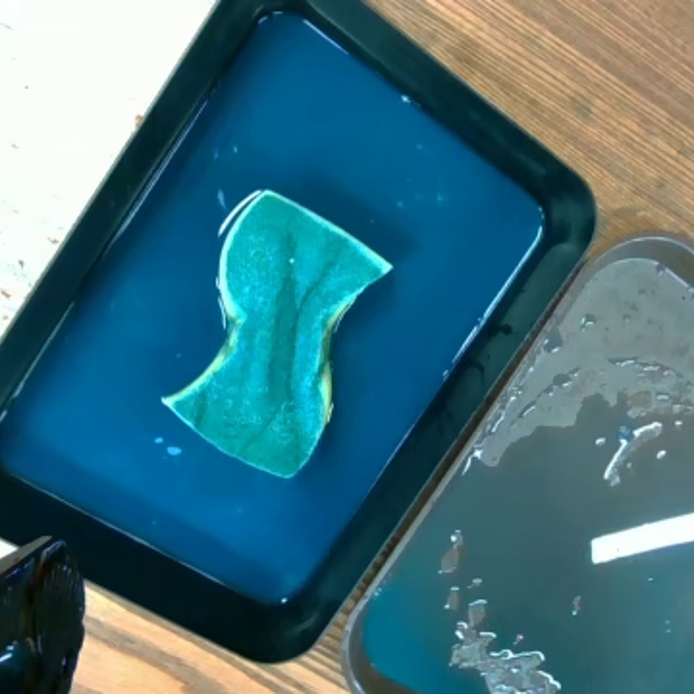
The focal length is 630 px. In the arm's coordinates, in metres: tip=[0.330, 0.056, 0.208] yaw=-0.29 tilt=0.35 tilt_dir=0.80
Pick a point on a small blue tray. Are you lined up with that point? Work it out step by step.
Small blue tray: pixel (27, 480)
Where the gripper would land: (318, 362)
Gap right in the image ≈ -0.135 m
Gap up in the image ≈ -0.059 m
Image right, in the arm's axes = (cos(yaw), sin(yaw)) = (cos(-0.29), sin(-0.29)) = (0.958, -0.286)
Image up, in the arm's axes = (-sin(yaw), cos(yaw)) = (0.286, 0.958)
Move = gap right * image right + gap up * image up = -0.135 * (0.958, -0.286) + (-0.059) * (0.286, 0.958) = (-0.146, -0.018) m
Target = tip + move = (0.330, 0.056) + (-0.146, -0.018) = (0.184, 0.038) m
Distance to move = sqrt((-0.146)^2 + (-0.018)^2) = 0.147 m
Lined up (within 0.02 m)? 0.147 >= 0.02, so no
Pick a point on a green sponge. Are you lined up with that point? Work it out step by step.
Green sponge: pixel (280, 330)
Where the gripper would land: (318, 362)
Gap right in the image ≈ -0.017 m
Gap up in the image ≈ 0.015 m
Image right, in the arm's axes = (cos(yaw), sin(yaw)) = (cos(-0.29), sin(-0.29)) = (0.958, -0.286)
Image up, in the arm's axes = (-sin(yaw), cos(yaw)) = (0.286, 0.958)
Move = gap right * image right + gap up * image up = -0.017 * (0.958, -0.286) + 0.015 * (0.286, 0.958) = (-0.012, 0.019) m
Target = tip + move = (0.330, 0.056) + (-0.012, 0.019) = (0.318, 0.075) m
Distance to move = sqrt((-0.012)^2 + 0.019^2) = 0.022 m
Lined up (within 0.02 m)? 0.022 >= 0.02, so no
